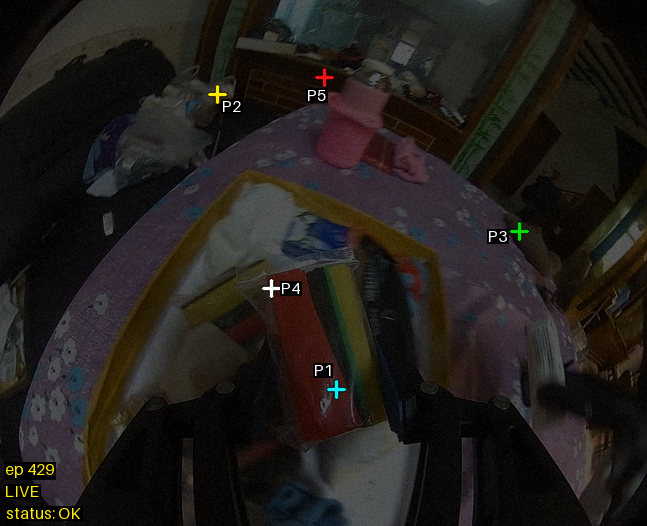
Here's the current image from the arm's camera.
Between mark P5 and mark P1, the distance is 119.3cm.
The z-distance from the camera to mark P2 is 71.0cm.
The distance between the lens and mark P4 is 10.0cm.
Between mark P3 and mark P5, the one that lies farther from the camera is mark P5.
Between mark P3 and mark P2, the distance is 113.2cm.
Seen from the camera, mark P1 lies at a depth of 8.5cm.
